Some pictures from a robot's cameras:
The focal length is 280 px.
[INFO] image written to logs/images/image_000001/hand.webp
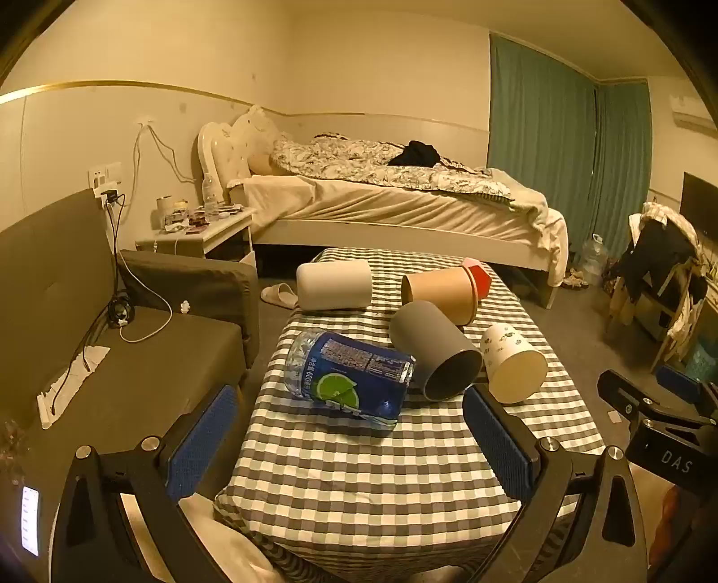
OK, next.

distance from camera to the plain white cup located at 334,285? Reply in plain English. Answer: Close to 37.1 cm.
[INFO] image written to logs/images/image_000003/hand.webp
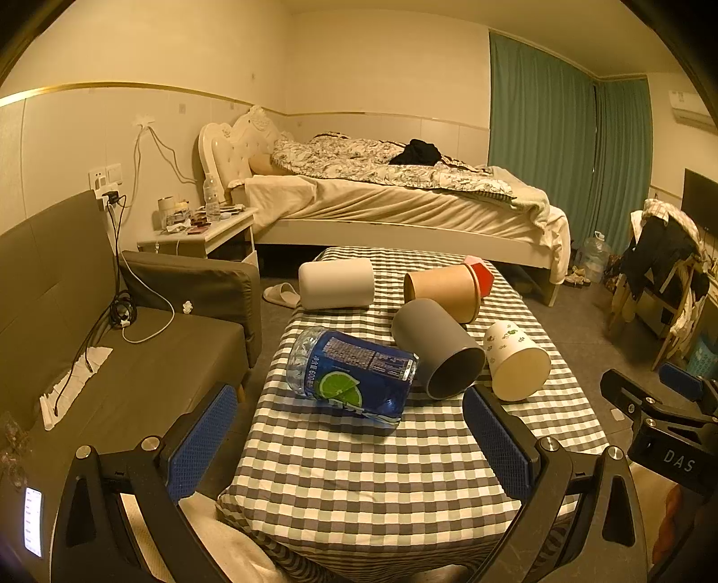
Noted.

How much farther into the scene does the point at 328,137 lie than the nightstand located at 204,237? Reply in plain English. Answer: 96.4 cm more distance.
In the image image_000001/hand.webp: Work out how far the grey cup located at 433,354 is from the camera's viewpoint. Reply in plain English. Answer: It's roughly 24.2 cm from the lens.
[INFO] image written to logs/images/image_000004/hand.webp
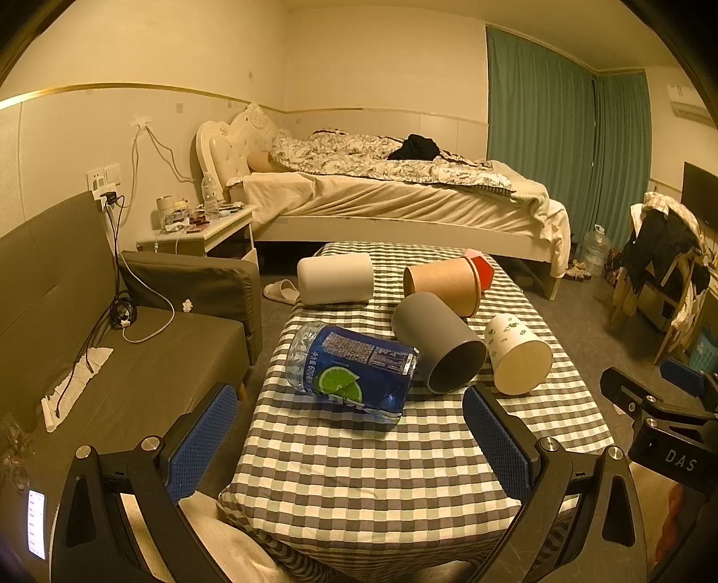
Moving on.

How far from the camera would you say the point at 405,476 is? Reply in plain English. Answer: Close to 18.8 cm.
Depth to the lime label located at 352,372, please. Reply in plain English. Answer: Roughly 21.6 cm from the viewpoint.
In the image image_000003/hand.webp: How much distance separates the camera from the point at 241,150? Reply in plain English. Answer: The depth is 140.0 cm.
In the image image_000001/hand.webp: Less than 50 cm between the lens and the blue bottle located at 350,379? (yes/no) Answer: yes
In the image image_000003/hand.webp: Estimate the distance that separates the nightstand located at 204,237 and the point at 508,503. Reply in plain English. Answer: roughly 103.7 cm
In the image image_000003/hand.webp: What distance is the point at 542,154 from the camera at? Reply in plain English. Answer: Around 212.0 cm.
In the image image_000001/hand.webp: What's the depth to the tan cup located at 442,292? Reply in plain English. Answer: The camera is 33.3 cm from the tan cup located at 442,292.
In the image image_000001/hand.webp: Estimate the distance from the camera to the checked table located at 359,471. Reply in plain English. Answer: Maybe 19.9 cm.
